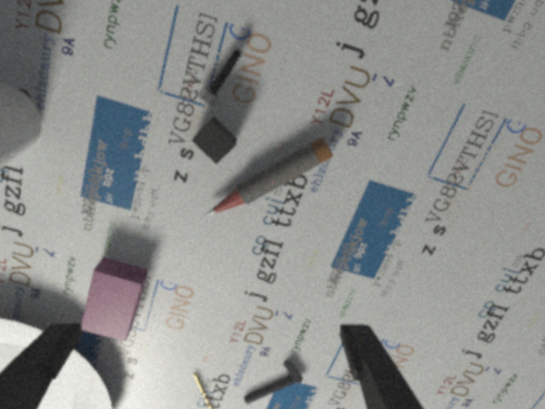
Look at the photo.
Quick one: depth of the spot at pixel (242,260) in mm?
Looking through the camera, the spot at pixel (242,260) is about 338mm away.
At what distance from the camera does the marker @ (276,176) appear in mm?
The camera depth at the marker @ (276,176) is 291mm.
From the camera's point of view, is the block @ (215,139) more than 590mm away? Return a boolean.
False
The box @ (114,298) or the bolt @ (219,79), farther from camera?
Measured from the camera, the farther of the box @ (114,298) and the bolt @ (219,79) is the box.
